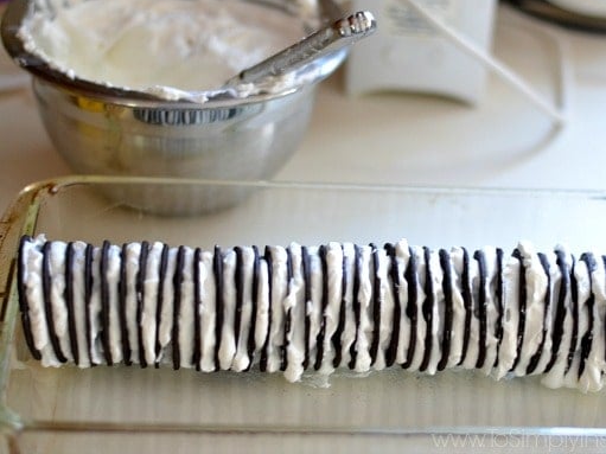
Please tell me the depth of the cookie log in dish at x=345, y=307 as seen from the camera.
approximately 72.9 centimetres
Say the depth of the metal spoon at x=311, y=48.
approximately 80.8 centimetres
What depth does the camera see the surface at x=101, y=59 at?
approximately 90.3 centimetres
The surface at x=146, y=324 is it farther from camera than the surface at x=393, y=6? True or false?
false
